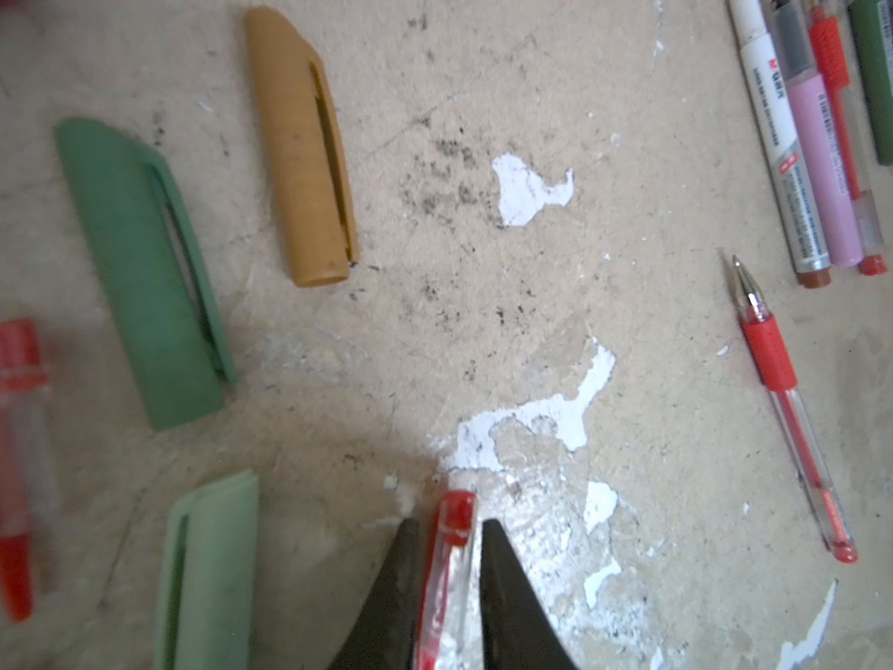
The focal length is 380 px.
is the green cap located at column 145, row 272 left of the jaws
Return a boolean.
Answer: true
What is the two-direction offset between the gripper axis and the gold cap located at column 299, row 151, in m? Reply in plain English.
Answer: To line the gripper up with the gold cap located at column 299, row 151 in its own frame, it should move 0.033m left and 0.084m up.
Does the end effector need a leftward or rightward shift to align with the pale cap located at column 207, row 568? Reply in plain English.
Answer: Compared with the jaws, the pale cap located at column 207, row 568 is off to the left.
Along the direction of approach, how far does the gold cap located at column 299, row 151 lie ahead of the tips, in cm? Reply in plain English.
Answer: The approach depth from the fingertips to the gold cap located at column 299, row 151 is about 2.9cm.
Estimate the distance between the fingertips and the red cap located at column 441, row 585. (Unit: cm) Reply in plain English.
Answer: The red cap located at column 441, row 585 is located 1.3cm from the end effector's fingertips.
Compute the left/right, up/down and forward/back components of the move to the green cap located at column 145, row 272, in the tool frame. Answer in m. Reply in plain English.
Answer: The TCP reaches the green cap located at column 145, row 272 after a tool-frame translation of 0.059m left, 0.065m up and 0.007m forward.
